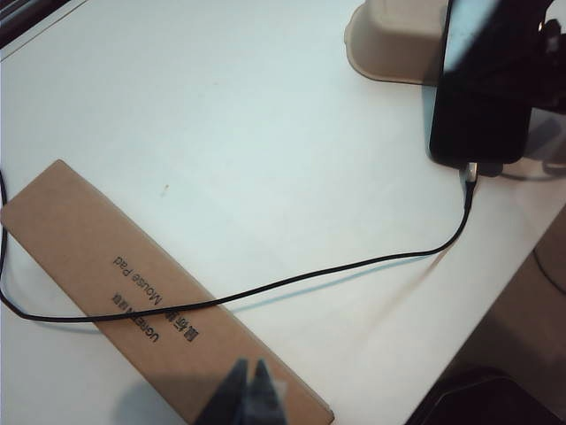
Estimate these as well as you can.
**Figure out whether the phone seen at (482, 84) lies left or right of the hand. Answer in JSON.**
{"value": "right"}

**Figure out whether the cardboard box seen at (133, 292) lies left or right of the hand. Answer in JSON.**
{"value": "left"}

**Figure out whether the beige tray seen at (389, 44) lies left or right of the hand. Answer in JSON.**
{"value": "right"}

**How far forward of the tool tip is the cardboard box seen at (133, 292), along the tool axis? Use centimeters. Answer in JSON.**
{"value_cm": 16.2}

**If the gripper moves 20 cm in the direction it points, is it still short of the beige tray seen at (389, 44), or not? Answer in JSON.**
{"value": true}

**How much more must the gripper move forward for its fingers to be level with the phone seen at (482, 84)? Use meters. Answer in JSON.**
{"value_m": 0.317}

